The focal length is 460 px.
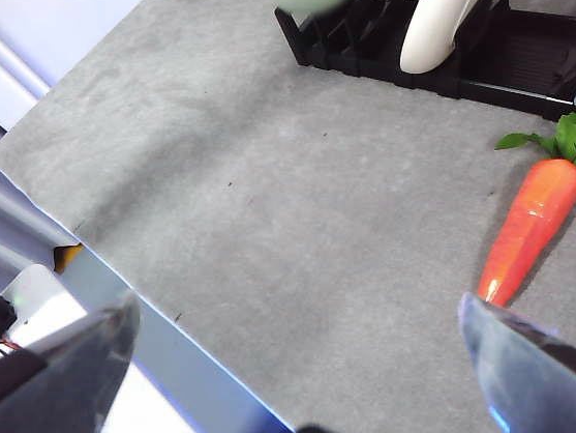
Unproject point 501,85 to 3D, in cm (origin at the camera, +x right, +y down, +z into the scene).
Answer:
(19.9, -12.2, 43.1)

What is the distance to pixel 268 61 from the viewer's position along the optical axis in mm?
632

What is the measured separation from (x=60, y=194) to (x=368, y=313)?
47.7 centimetres

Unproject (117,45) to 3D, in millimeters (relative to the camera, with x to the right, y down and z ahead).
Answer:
(-297, -299, 829)

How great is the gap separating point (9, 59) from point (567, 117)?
1.326m

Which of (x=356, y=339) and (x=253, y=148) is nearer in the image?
(x=356, y=339)

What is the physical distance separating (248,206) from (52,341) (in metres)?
0.406

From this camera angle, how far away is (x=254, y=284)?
0.448 metres

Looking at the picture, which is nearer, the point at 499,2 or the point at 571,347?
the point at 571,347

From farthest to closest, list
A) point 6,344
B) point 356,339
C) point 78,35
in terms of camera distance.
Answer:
point 78,35, point 6,344, point 356,339

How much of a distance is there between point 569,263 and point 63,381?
0.360 m

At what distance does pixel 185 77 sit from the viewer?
2.268ft

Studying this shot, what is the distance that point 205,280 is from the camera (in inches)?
18.70

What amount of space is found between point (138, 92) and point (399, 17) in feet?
1.312

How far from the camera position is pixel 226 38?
2.309ft

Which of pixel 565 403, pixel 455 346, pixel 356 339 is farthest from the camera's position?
pixel 356 339

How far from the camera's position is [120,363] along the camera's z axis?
4.65 inches

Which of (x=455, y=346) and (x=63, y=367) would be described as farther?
(x=455, y=346)

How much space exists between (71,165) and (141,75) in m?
0.180

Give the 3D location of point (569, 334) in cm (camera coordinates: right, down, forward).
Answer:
(19.7, 8.3, 32.3)

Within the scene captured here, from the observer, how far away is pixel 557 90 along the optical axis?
0.399 metres

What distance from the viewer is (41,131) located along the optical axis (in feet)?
2.537

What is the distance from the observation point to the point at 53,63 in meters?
1.289
